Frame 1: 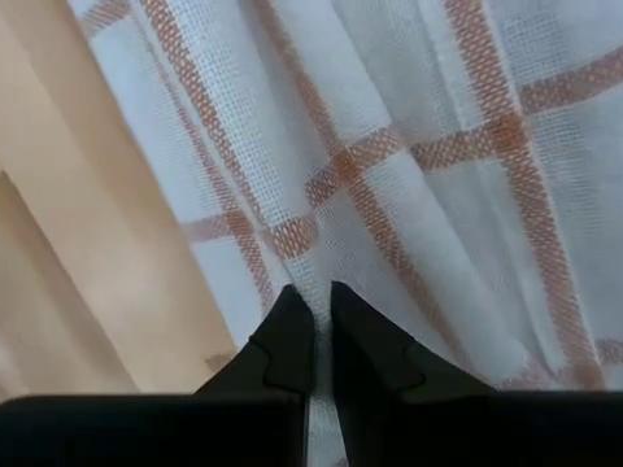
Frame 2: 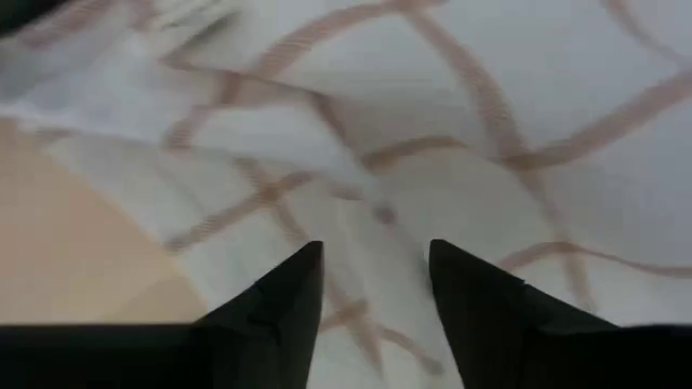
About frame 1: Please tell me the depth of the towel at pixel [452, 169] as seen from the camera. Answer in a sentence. From the lens, the towel at pixel [452, 169] is about 107mm away.
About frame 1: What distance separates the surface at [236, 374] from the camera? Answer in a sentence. The range from the camera to the surface at [236, 374] is 61mm.
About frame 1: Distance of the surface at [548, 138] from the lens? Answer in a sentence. The photo places the surface at [548, 138] at a depth of 99mm.
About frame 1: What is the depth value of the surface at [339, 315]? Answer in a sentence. The surface at [339, 315] appears at a camera distance of 86mm.
